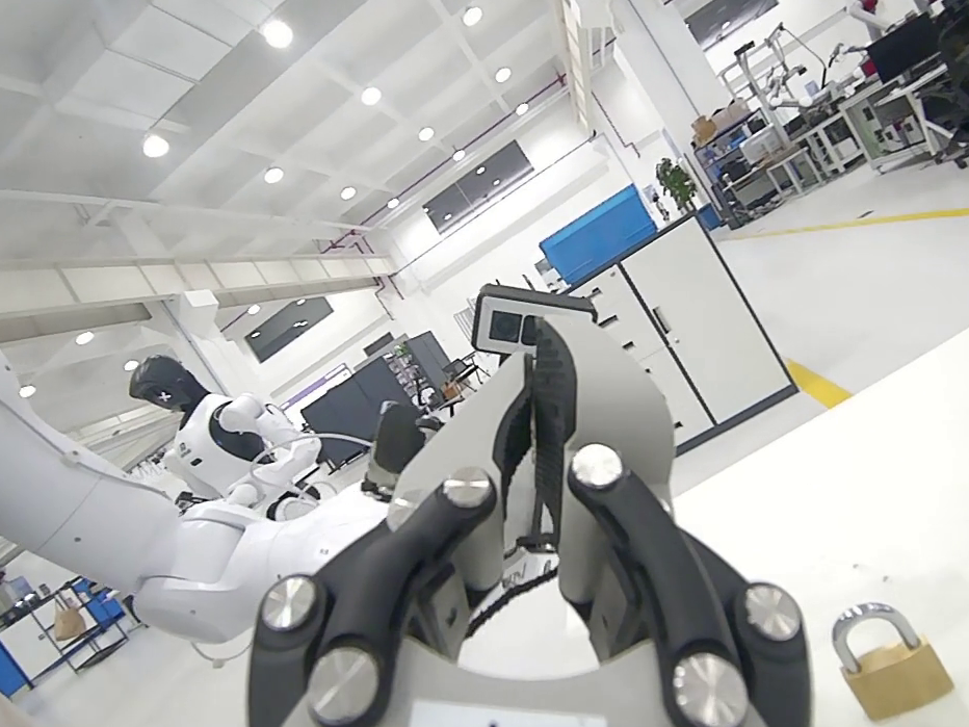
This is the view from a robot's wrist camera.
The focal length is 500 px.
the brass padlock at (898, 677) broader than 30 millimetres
yes
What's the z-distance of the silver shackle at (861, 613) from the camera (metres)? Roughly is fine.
about 0.25 metres
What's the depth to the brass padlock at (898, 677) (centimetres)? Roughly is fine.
about 22 centimetres
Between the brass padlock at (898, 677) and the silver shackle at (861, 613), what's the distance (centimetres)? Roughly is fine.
about 3 centimetres
